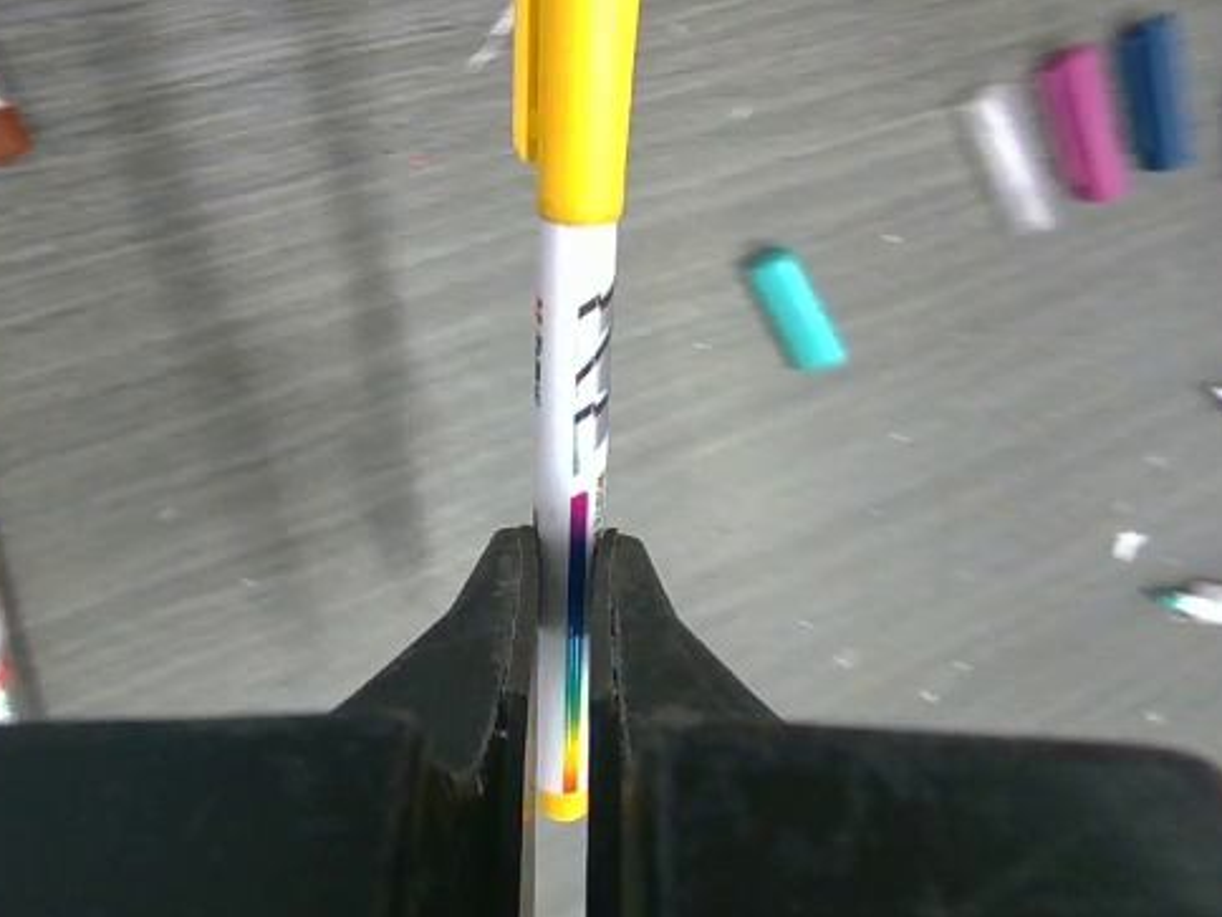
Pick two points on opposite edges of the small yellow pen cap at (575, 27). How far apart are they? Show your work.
Physical span ≈ 1.4 cm
Endpoints: (517, 23), (635, 33)
Span in pixels = √((635 − 517)² + (33 − 23)²) = 118 px
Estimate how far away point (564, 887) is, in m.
0.253
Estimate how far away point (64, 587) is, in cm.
20.1
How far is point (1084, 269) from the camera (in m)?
0.282
